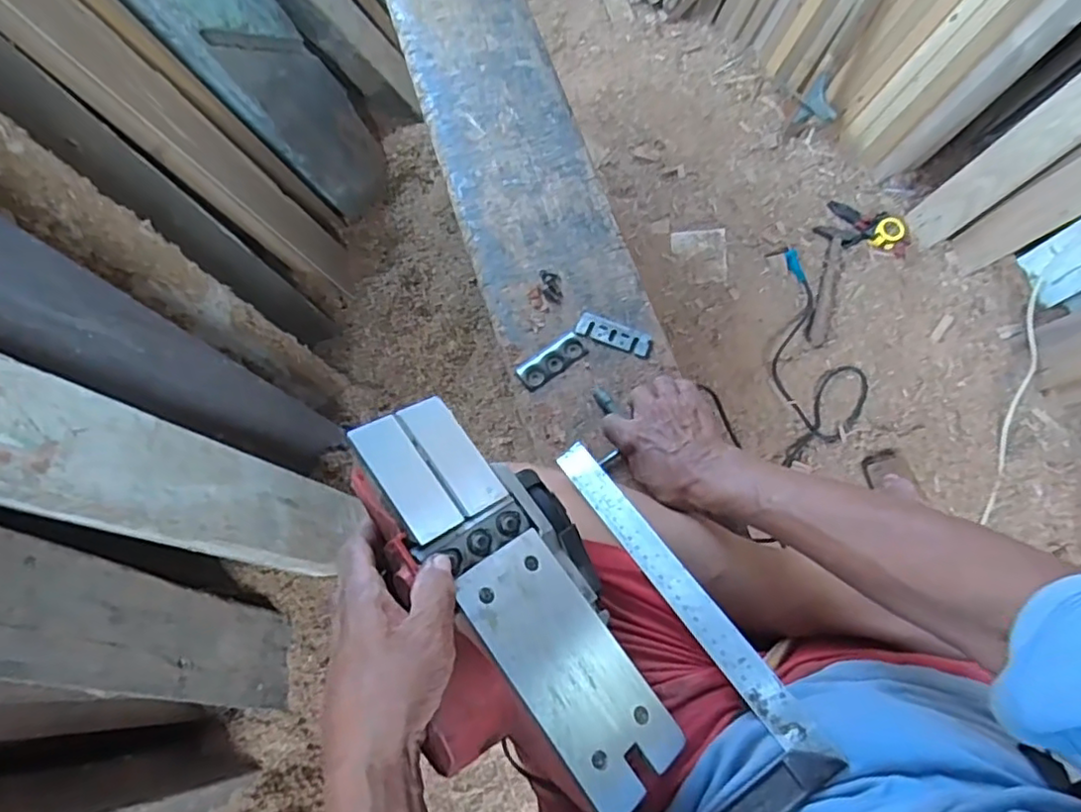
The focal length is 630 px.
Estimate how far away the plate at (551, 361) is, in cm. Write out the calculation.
Endpoints: (521, 382), (582, 341)
Physical size: about 8.2 cm
Size in the image = sqrt((582 - 521)^2 + (382 - 341)^2) = 73 px
Depth = focal length * physical size / size in the image = 630 * 8.2 / 73 = 70.8 cm
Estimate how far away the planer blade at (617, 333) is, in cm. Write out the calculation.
Endpoints: (577, 321), (651, 349)
Physical size: about 8.8 cm
Size in the image = sqrt((651 - 577)^2 + (349 - 321)^2) = 79 px
Depth = focal length * physical size / size in the image = 630 * 8.8 / 79 = 70.2 cm
